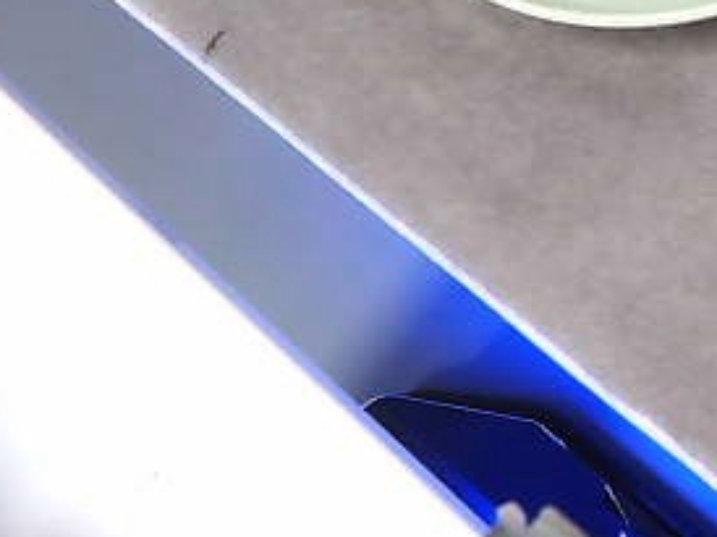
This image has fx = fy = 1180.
point <349, 512> depth (from camera): 341mm.
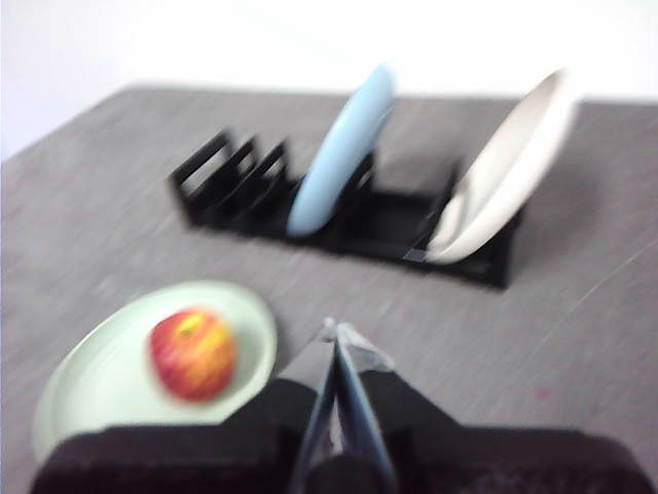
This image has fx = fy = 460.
the green plate @ <92, 372> depth (from camera): 449mm.
